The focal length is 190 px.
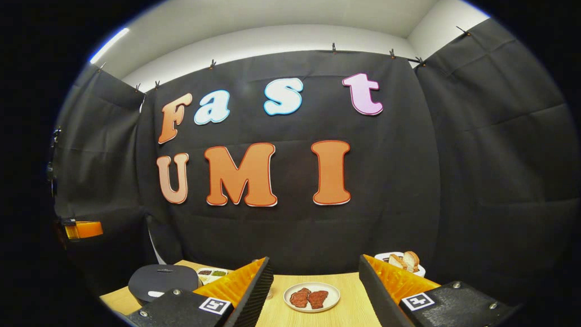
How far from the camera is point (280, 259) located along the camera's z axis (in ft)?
2.42

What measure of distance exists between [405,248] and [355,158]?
1.875 ft

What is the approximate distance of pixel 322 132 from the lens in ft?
2.53

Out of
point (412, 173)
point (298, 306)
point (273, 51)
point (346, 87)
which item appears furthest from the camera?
point (273, 51)

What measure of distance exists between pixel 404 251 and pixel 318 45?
1.40 metres

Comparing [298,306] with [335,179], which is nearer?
[298,306]

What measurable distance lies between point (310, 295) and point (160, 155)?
3.689 feet

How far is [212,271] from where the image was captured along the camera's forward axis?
0.66 m

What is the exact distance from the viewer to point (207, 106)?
0.87m

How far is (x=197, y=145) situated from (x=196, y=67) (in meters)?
0.69

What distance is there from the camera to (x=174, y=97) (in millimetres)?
932

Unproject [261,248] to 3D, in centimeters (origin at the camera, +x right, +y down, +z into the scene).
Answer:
(-14.9, 44.7, 75.7)

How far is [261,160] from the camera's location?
787 millimetres

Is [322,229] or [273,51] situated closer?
[322,229]

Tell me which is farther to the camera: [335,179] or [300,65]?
[300,65]

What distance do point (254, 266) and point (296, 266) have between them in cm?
75.8

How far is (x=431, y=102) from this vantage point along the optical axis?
2.326 feet

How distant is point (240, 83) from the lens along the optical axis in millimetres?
858

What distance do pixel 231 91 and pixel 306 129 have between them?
19.01 inches

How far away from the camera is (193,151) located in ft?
2.80

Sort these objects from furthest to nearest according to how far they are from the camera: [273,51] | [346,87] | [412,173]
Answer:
[273,51]
[346,87]
[412,173]

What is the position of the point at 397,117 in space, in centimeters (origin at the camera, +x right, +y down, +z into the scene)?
(50.7, -26.6, 73.7)

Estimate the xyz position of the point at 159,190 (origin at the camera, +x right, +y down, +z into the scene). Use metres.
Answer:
(-0.830, 0.162, 0.900)
